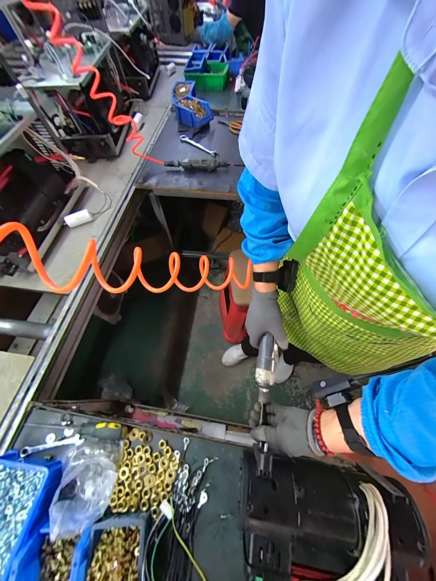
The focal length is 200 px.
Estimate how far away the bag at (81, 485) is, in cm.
39.5
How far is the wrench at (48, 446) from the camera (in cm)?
45.2
